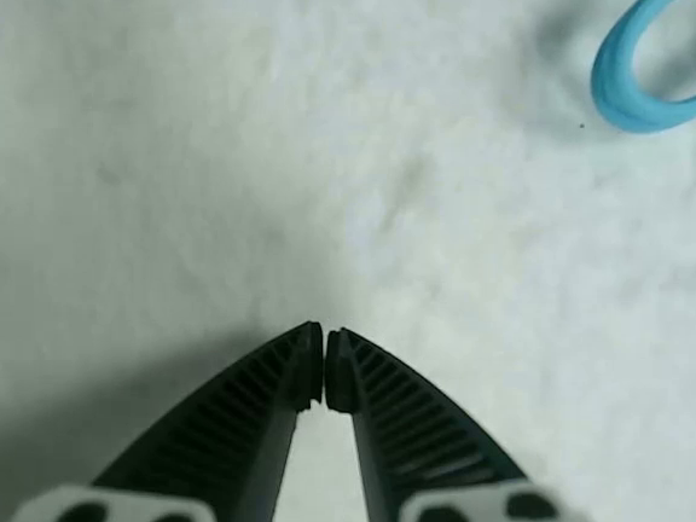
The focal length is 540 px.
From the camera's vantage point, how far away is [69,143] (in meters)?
0.143

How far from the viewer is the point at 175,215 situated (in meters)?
0.147

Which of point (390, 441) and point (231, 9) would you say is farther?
point (231, 9)

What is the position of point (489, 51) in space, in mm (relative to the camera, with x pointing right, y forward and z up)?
(43, 165, 63)

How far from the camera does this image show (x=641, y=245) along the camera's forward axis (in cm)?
16.9

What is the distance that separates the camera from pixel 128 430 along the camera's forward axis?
142mm

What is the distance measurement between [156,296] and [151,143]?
4.1 centimetres

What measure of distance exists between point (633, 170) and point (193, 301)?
0.139 meters

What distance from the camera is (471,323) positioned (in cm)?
15.7

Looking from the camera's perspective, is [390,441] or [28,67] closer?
[390,441]

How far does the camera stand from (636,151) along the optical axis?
171mm

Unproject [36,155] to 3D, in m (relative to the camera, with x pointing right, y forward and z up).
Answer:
(-0.080, 0.142, 0.027)

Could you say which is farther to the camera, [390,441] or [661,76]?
[661,76]

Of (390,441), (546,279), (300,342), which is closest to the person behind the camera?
(390,441)

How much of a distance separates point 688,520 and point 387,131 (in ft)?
0.480

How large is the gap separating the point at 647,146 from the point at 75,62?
0.556ft

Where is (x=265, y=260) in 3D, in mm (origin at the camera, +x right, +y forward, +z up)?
(-23, 150, 0)

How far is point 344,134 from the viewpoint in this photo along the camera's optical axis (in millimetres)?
156

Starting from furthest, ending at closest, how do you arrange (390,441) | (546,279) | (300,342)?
(546,279) > (300,342) > (390,441)

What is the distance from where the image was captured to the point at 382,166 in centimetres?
15.7

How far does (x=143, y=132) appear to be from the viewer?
14.7 centimetres

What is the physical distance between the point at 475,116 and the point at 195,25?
8.4 centimetres

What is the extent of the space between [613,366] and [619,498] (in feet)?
0.123
